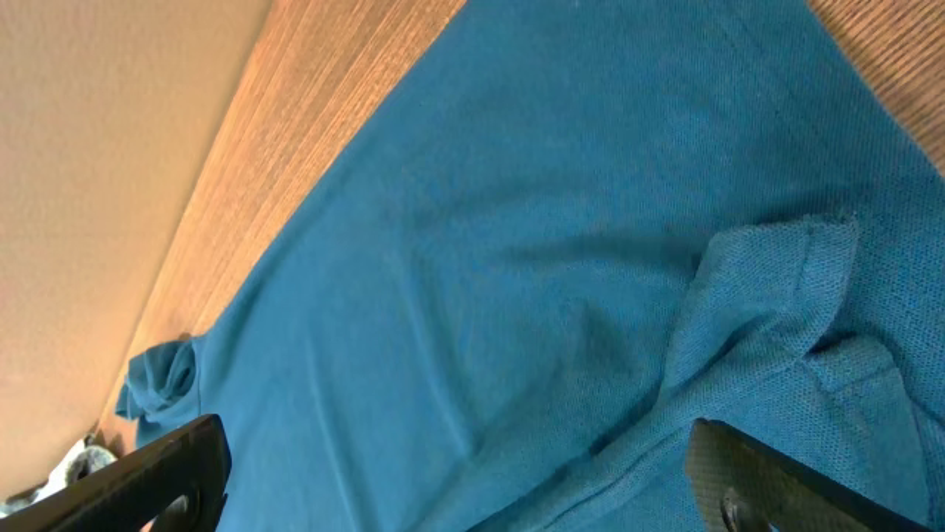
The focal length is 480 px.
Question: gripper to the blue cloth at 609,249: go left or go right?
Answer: Right

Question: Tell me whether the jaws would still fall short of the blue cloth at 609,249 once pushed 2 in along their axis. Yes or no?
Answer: Yes

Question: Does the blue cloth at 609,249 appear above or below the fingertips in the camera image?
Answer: Above

